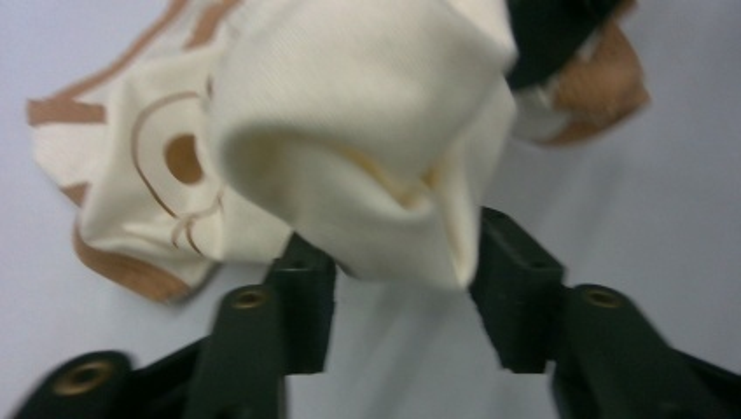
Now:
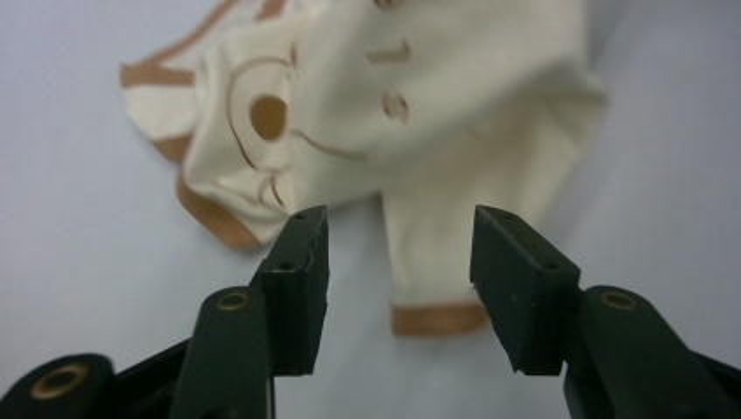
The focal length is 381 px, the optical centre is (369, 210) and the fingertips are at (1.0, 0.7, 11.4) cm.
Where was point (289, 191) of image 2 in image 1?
[215, 231]
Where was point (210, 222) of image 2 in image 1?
[126, 278]
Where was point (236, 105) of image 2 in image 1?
[146, 147]
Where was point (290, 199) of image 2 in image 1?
[217, 240]
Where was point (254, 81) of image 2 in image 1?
[169, 119]
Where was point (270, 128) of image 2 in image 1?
[189, 170]
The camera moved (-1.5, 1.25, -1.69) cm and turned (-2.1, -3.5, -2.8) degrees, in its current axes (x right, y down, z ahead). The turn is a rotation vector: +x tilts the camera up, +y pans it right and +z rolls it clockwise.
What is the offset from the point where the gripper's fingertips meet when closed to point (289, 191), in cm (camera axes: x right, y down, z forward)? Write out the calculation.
Same point in image 1: (215, 231)
Lens distortion: small
With the camera's turn undone = (215, 231) rotated by (2.1, 3.5, 2.8) degrees = (241, 210)
Shift in x = 241 - 289 = -48 px
Pixels from centre = 241 - 369 = -128 px
Depth = (focal length * move right - pixels from centre * move ahead) / shift = (381 * (-1.5) - (-128) * (-1.69)) / (-48) = (-571.5 - 216.32) / (-48) = -787.82 / (-48) = 16.4 cm
Right of the camera = (x - centre x) * depth / focal length = (289 - 369) * 16.4 / 381 = -3.4 cm
Down from the camera = (y - centre y) * depth / focal length = (191 - 210) * 16.4 / 381 = -0.8 cm
From the fingertips = (right, down, depth) - fingertips = (-3.4, -0.8, 16.4) - (1.0, 0.7, 11.4) = (-4.4, -1.5, 5.0) cm
Between the fingers? no
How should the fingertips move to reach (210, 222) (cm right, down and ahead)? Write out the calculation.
Same point in image 1: (126, 278)
Lens distortion: small
With the camera's turn undone = (126, 278) rotated by (2.1, 3.5, 2.8) degrees = (156, 251)
Shift in x = 156 - 210 = -54 px
Pixels from centre = 156 - 369 = -213 px
Depth = (focal length * move right - pixels from centre * move ahead) / shift = (381 * (-1.5) - (-213) * (-1.69)) / (-54) = (-571.5 - 359.97) / (-54) = -931.47 / (-54) = 17.2 cm
Right of the camera = (x - centre x) * depth / focal length = (210 - 369) * 17.2 / 381 = -7.2 cm
Down from the camera = (y - centre y) * depth / focal length = (222 - 210) * 17.2 / 381 = 0.5 cm
From the fingertips = (right, down, depth) - fingertips = (-7.2, 0.5, 17.2) - (1.0, 0.7, 11.4) = (-8.2, -0.2, 5.8) cm
Between the fingers? no
